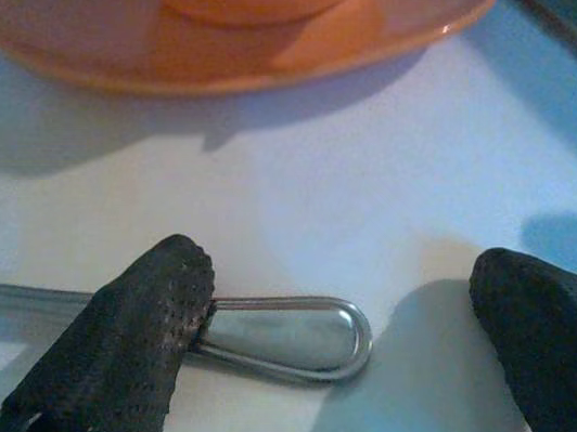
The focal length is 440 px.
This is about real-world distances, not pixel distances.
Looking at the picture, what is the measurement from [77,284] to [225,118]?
7.1 centimetres

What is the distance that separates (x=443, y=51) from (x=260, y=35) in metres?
0.071

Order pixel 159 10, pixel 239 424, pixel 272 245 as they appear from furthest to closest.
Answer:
pixel 159 10 > pixel 272 245 > pixel 239 424

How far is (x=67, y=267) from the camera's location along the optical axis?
115 millimetres

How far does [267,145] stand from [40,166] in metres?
0.072

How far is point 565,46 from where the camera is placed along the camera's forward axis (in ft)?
0.560

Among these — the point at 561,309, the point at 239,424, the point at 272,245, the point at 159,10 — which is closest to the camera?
the point at 561,309

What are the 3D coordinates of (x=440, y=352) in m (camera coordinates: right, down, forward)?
(0.035, 0.032, 0.099)

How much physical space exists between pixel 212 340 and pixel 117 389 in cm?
3.8

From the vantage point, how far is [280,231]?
0.122 m

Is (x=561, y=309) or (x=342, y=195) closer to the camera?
(x=561, y=309)

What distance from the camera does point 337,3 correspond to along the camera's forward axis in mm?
176

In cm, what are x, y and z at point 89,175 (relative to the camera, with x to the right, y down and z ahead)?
(-6.2, -1.2, 13.8)

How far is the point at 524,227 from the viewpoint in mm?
120

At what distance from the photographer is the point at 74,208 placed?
13.0 centimetres

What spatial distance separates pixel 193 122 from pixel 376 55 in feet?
0.222

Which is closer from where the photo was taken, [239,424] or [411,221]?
[239,424]

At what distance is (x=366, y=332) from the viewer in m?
0.100

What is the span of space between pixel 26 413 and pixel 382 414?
0.219 ft

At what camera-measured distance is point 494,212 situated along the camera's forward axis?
0.123 meters

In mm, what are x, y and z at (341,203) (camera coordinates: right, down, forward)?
(15, -4, 127)

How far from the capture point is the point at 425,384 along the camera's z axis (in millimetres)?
95

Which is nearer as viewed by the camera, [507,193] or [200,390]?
[200,390]
